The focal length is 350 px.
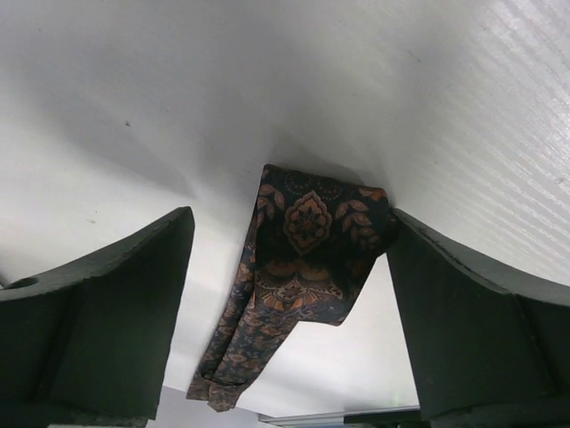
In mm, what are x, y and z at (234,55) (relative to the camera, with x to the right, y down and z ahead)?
(-17, -46, 102)

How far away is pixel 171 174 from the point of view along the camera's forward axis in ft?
0.470

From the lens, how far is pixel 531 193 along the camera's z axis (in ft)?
0.412

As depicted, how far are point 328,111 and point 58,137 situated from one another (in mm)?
107

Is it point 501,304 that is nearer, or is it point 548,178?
point 501,304

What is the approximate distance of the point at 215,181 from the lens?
143 millimetres

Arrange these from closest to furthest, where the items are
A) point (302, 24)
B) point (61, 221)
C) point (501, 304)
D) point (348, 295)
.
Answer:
point (501, 304)
point (302, 24)
point (348, 295)
point (61, 221)

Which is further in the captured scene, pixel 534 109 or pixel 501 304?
pixel 534 109

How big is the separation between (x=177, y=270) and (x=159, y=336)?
0.080 ft

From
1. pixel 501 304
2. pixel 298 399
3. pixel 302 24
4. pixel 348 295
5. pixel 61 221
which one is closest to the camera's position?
pixel 501 304

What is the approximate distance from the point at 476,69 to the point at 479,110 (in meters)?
0.014

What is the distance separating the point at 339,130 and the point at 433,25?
40 millimetres

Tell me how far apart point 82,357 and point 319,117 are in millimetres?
91

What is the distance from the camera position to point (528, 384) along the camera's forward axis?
0.208 ft

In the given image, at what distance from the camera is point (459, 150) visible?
0.380ft

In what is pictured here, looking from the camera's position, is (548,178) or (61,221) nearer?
(548,178)

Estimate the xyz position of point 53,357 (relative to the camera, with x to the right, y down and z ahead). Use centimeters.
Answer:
(-4.7, 2.8, 6.7)

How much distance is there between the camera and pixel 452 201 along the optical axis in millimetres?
134

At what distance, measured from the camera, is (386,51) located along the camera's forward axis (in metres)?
0.095

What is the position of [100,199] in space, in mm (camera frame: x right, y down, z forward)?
(-90, -7, 163)

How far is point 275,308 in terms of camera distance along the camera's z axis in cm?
12.4

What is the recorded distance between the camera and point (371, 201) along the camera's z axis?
0.394 ft

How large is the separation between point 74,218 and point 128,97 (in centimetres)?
9.3
